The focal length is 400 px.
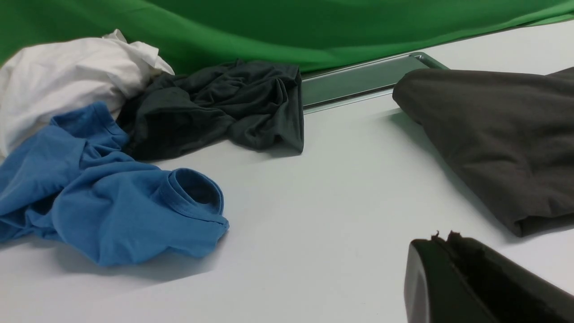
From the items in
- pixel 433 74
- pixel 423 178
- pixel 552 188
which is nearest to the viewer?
pixel 552 188

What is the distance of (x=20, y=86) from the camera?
1.502 feet

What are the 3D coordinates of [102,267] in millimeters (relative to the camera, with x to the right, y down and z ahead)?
(-166, 90, 363)

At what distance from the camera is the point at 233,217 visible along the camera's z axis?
0.392 m

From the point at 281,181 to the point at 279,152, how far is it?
5.8 cm

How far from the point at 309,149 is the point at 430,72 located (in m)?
0.166

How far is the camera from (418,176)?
1.297 ft

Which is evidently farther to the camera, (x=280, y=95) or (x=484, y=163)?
(x=280, y=95)

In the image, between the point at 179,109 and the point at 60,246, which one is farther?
the point at 179,109

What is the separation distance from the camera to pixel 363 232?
347mm

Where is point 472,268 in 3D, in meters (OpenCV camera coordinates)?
(0.044, 0.024, 0.098)

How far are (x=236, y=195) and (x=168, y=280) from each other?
4.47 inches

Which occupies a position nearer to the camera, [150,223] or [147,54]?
[150,223]

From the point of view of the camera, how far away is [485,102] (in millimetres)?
399

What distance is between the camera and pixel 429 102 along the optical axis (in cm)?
43.0

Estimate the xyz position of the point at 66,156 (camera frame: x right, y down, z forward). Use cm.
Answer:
(-22.5, -1.0, 41.2)

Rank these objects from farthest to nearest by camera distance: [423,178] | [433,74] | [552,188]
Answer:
[433,74], [423,178], [552,188]

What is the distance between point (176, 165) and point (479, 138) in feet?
1.088

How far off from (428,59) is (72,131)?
19.85 inches

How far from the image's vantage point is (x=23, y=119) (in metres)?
0.449

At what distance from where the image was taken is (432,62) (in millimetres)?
612

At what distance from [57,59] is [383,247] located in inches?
16.74

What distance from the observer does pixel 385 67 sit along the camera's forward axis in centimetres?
62.4
